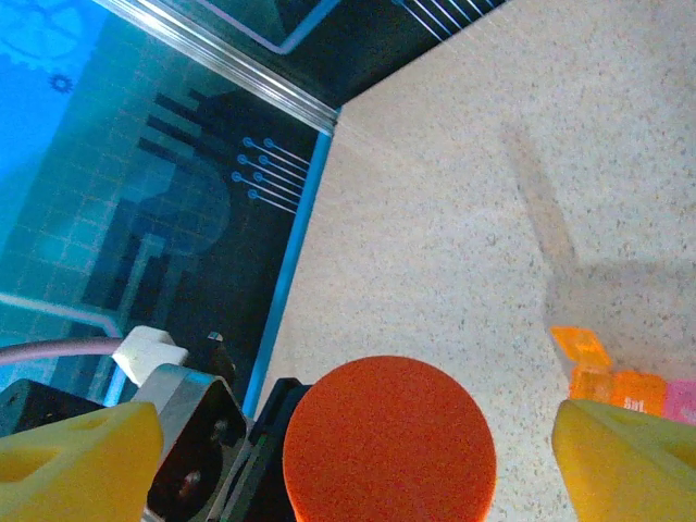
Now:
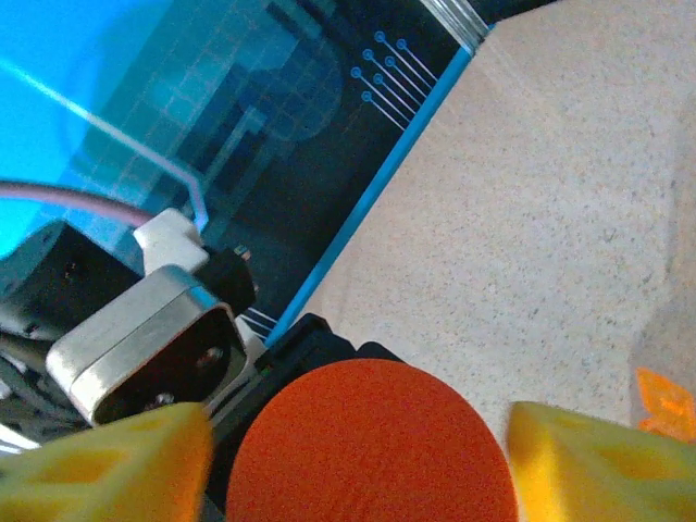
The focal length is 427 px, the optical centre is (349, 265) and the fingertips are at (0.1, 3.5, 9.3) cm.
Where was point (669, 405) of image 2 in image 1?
[582, 347]
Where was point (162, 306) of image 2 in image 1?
[171, 394]
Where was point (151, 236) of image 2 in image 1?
[130, 353]
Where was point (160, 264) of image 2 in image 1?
[152, 368]
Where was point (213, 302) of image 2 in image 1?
[210, 378]
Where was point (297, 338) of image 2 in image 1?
[277, 403]
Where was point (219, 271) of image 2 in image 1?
[200, 358]
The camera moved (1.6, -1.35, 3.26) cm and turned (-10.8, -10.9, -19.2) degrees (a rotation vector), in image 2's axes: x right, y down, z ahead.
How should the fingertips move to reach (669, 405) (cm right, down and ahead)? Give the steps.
In image 1: (582, 347)
Lens distortion: small
With the camera's turn undone = (582, 347) rotated by (10.8, 10.9, 19.2) degrees = (656, 364)
Parallax in y = 364 - 405 = -41 px
Pixels from centre = 364 - 265 = 99 px
Depth = (focal length * move down - pixels from centre * move ahead) / parallax = (427 * (-1.35) - 99 * 3.26) / (-41) = (-576.45 - 322.74) / (-41) = -899.19 / (-41) = 21.9 cm
Right of the camera: about 16.6 cm
Down from the camera: about 7.3 cm
Offset = (right, down, depth) - fingertips = (16.6, 7.3, 21.9) - (0.1, 3.5, 9.3) = (16.5, 3.8, 12.6) cm
Between the fingers? no
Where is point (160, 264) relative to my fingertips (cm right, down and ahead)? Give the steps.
In image 1: (152, 368)
Lens distortion: small
With the camera's turn undone = (152, 368) rotated by (10.8, 10.9, 19.2) degrees = (237, 231)
Parallax in x = 237 - 160 = 77 px
Pixels from centre = 237 - 349 = -112 px
Depth = (focal length * move right - pixels from centre * move ahead) / parallax = (427 * 1.6 - (-112) * 3.26) / 77 = (683.2 - (-365.12)) / 77 = 1048.32 / 77 = 13.6 cm
Right of the camera = (x - centre x) * depth / focal length = (160 - 349) * 13.6 / 427 = -6.0 cm
Down from the camera = (y - centre y) * depth / focal length = (264 - 265) * 13.6 / 427 = 0.0 cm
Offset = (right, down, depth) - fingertips = (-6.0, 0.0, 13.6) - (0.1, 3.5, 9.3) = (-6.1, -3.5, 4.3) cm
Between the fingers? no
